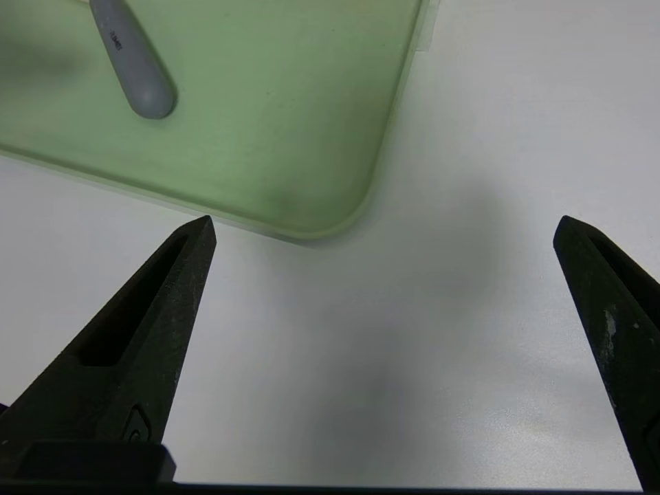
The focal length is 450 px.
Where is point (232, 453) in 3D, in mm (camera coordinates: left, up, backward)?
(50, -106, -230)

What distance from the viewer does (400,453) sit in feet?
0.688

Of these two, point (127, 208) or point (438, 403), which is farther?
point (127, 208)

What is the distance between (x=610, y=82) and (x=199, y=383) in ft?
0.830

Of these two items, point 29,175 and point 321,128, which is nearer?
point 321,128

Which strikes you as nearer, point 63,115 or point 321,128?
point 321,128

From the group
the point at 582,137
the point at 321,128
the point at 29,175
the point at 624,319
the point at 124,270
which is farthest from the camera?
the point at 29,175

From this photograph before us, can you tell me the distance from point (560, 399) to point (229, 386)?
161 millimetres

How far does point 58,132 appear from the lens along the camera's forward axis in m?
0.275

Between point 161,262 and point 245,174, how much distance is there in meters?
0.143

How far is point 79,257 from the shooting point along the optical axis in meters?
0.264

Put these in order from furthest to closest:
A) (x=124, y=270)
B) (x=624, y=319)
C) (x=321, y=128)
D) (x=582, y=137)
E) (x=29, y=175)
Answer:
(x=29, y=175) → (x=124, y=270) → (x=321, y=128) → (x=582, y=137) → (x=624, y=319)

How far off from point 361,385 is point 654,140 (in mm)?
177

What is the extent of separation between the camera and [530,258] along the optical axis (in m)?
0.204

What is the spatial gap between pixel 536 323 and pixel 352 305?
0.284 feet

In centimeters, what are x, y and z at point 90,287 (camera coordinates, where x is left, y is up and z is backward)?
(13.8, -2.3, -26.1)

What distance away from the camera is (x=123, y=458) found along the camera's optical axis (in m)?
0.061

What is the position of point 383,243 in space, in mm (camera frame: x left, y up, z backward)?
(-27, 2, -222)

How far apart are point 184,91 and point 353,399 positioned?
192 mm

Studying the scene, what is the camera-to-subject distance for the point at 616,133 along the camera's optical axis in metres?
0.201

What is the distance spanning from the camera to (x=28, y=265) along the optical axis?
273mm

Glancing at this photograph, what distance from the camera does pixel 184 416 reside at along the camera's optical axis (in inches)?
9.41

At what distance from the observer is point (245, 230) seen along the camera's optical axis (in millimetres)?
241
